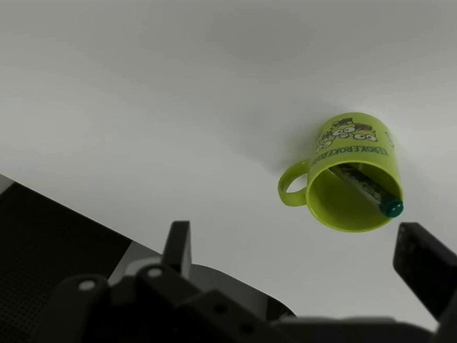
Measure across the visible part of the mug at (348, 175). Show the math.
Physical size ≈ 12.0 cm
Edges: (323, 223), (378, 119)
Apparent size = sqrt((378 - 323)^2 + (223 - 119)^2) = 118 px
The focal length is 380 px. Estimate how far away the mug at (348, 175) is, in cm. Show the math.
Distance from the camera = focal length * physical size / apparent size = 380 * 12.0 / 118 = 38.6 cm
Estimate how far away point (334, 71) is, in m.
0.379
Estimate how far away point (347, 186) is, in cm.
42.1
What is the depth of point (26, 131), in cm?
53.8
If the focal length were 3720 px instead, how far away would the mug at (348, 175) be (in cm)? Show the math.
Distance from the camera = focal length * physical size / apparent size = 3720 * 12.0 / 118 = 378.3 cm
